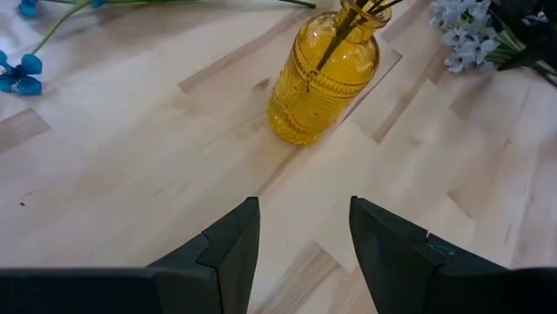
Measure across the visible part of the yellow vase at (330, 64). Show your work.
Physical span ≈ 6.2 cm
Endpoints: (291, 47), (369, 82)
Span in the image = √((369 - 291)² + (82 - 47)²) = 85 px
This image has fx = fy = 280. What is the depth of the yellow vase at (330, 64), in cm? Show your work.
Depth = focal length × physical span / span in the image = 280 × 6.2 / 85 = 20.4 cm
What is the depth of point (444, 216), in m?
0.28
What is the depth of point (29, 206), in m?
0.18
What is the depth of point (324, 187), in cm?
25.4
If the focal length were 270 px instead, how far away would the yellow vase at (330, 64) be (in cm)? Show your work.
Depth = focal length × physical span / span in the image = 270 × 6.2 / 85 = 19.7 cm
